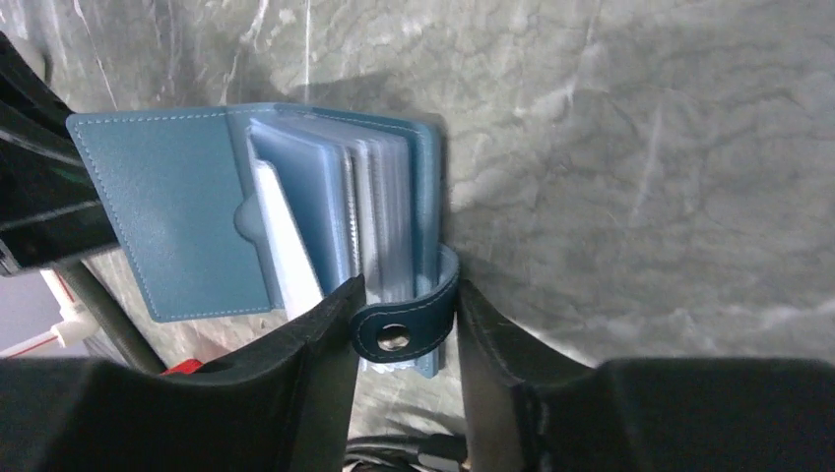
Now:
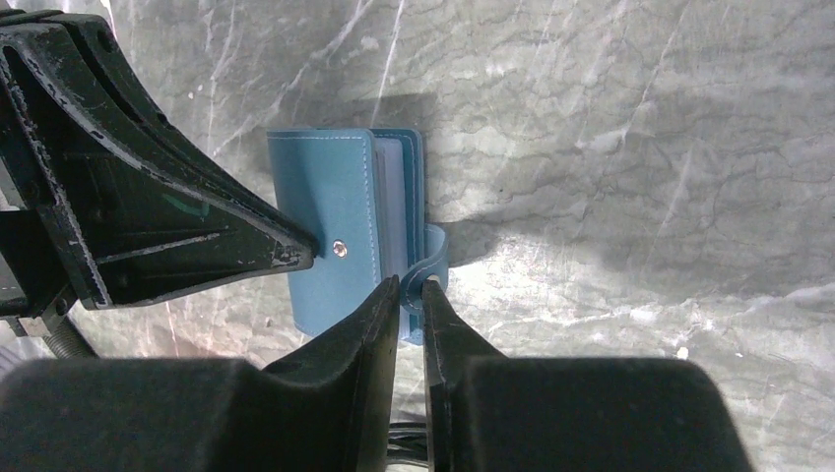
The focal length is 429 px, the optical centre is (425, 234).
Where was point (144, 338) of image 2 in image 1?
[178, 335]
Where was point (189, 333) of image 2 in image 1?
[208, 332]
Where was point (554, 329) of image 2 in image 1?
hidden
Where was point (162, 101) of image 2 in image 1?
[141, 106]
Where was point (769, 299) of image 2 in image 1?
[791, 311]
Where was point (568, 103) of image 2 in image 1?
[498, 59]
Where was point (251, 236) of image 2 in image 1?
moved
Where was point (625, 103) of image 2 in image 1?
[566, 50]
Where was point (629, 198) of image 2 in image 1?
[588, 178]
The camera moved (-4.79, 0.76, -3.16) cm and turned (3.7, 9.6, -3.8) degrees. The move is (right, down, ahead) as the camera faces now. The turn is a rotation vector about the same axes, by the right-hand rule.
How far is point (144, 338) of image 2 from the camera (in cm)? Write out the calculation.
In image 1: (178, 335)
Lens distortion: small
Corrected for the turn = (178, 335) rotated by (-3.7, -9.6, 3.8) degrees = (57, 358)
Parallax in x = 57 - 144 = -87 px
Pixels from centre = 57 - 425 = -368 px
Depth = (focal length * move right - pixels from centre * move ahead) / parallax = (429 * (-4.79) - (-368) * (-3.16)) / (-87) = (-2054.91 - 1162.88) / (-87) = -3217.79 / (-87) = 37.0 cm
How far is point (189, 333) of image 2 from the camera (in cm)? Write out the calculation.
In image 1: (208, 332)
Lens distortion: small
Corrected for the turn = (208, 332) rotated by (-3.7, -9.6, 3.8) degrees = (95, 355)
Parallax in x = 95 - 189 = -94 px
Pixels from centre = 95 - 425 = -330 px
Depth = (focal length * move right - pixels from centre * move ahead) / parallax = (429 * (-4.79) - (-330) * (-3.16)) / (-94) = (-2054.91 - 1042.8) / (-94) = -3097.71 / (-94) = 33.0 cm
